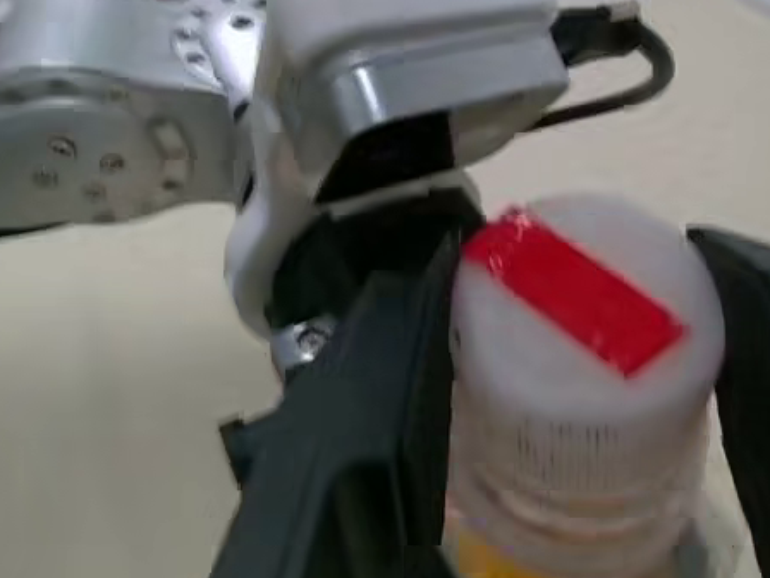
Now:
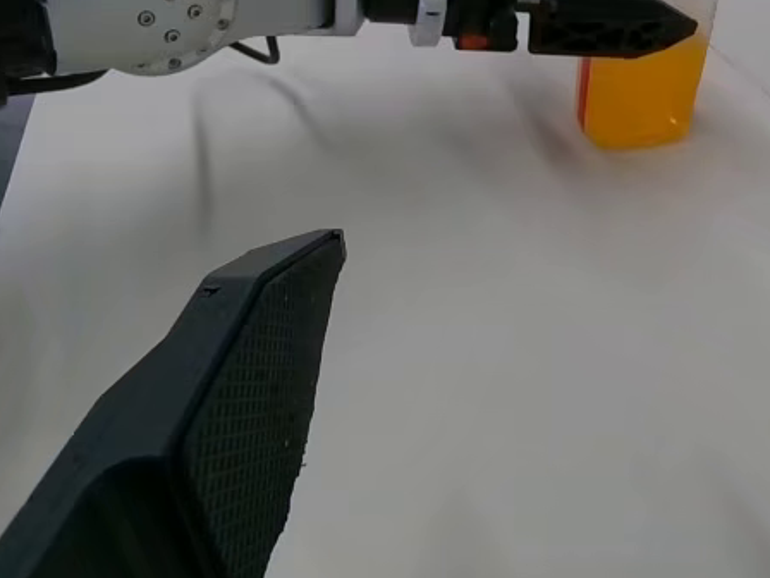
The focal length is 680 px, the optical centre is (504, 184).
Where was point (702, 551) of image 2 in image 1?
hidden
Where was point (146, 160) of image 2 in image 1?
hidden
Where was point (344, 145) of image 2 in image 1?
hidden
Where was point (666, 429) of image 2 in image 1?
hidden
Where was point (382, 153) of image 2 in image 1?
hidden
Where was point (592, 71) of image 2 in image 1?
hidden
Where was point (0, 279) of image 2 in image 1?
out of view
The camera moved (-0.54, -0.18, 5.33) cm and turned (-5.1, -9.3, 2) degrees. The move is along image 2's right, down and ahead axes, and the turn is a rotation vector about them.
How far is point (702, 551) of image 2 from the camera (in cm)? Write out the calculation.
Same point in image 1: hidden, so can't triangulate
Estimated depth ≈ 19.9 cm
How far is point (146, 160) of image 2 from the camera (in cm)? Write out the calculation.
Same point in image 1: hidden, so can't triangulate
Estimated depth ≈ 34.0 cm
